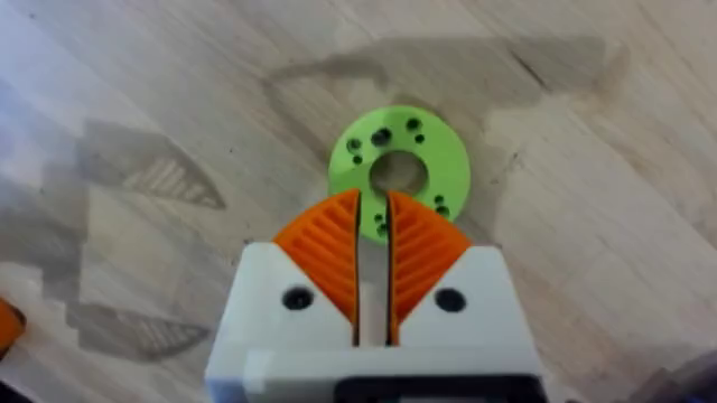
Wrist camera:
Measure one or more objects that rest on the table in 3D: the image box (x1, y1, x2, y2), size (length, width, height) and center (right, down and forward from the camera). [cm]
green plastic disc: [329, 106, 471, 243]; [8.6, 7.4, 3.9]; [2.5, -2.1, 25.6] cm

